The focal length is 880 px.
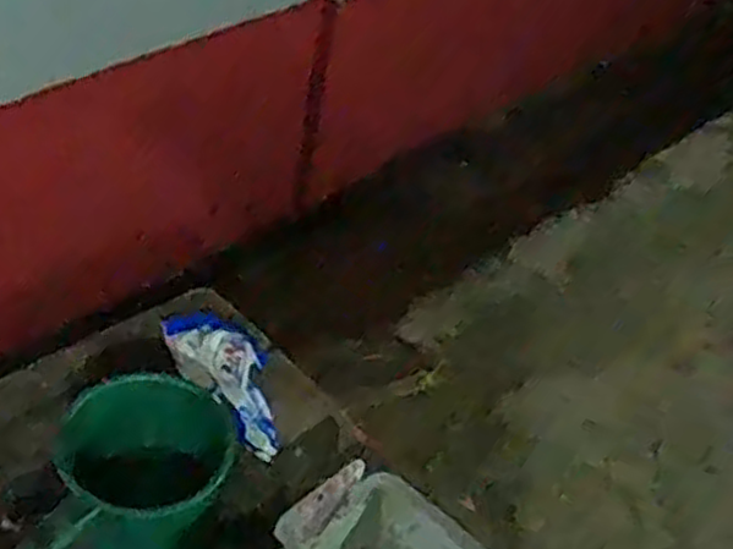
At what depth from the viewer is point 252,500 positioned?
75.2cm

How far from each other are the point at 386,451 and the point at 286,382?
0.374 feet

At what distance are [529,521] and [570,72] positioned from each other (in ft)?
1.482

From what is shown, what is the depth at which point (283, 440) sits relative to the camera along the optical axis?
0.798 meters

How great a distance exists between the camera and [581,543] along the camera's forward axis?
2.580ft

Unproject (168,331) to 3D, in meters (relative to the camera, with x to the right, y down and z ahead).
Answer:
(-0.196, 0.058, 0.838)

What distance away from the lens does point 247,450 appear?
2.531 feet

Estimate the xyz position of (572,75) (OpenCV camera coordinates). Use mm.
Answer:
(101, -99, 491)

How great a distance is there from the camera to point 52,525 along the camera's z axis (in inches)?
27.38

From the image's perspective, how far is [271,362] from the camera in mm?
817

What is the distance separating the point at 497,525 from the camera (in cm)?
81.4

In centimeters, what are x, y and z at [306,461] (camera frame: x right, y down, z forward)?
(-5.8, 17.5, 79.7)

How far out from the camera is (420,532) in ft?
2.323

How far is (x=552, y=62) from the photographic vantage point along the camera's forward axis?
0.485 metres
